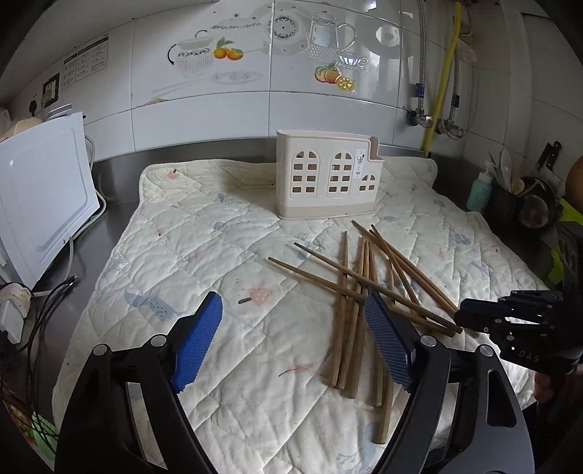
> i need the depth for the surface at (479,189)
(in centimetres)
46 cm.
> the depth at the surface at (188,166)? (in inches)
Its depth is about 17 in.
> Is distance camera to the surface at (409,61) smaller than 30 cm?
No
